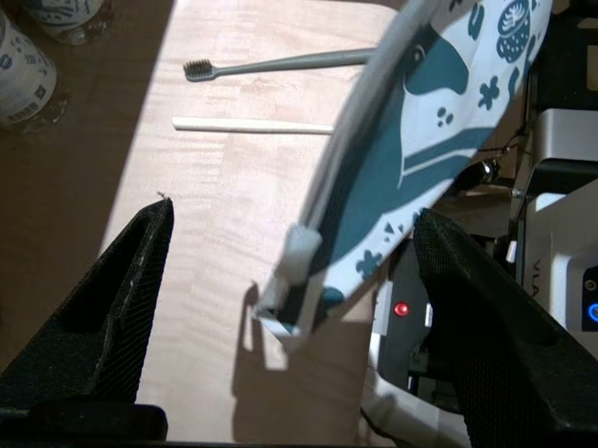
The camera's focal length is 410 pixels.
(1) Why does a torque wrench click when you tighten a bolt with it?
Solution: It clicks to tell you that the set tightening force has been reached.
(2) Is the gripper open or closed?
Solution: The gripper is open, with its two black fingers spread wide apart.
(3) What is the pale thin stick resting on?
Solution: the light wooden tabletop
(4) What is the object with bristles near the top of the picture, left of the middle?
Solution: a grey toothbrush
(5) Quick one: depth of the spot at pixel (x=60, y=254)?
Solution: ~30.0 cm.
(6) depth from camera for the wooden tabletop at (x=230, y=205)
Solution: ~30.5 cm.
